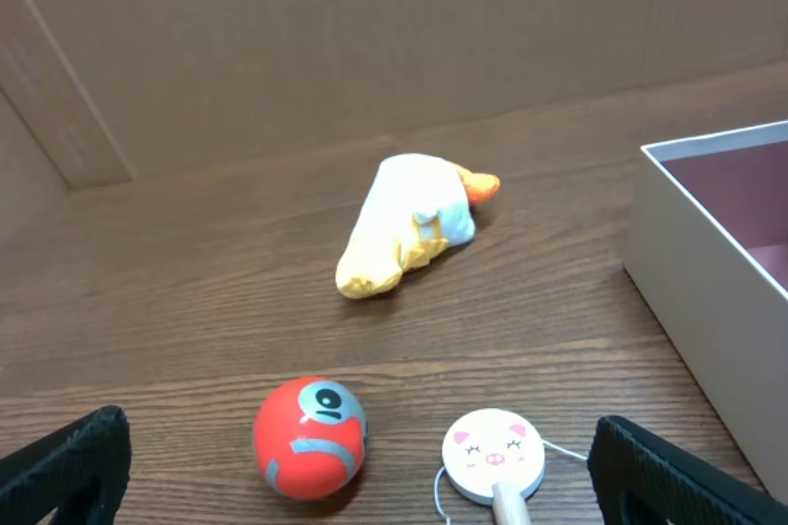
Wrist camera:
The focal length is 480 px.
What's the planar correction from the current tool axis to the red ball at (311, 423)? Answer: 2 centimetres to the left / 9 centimetres down
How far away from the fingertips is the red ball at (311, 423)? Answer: 13 centimetres
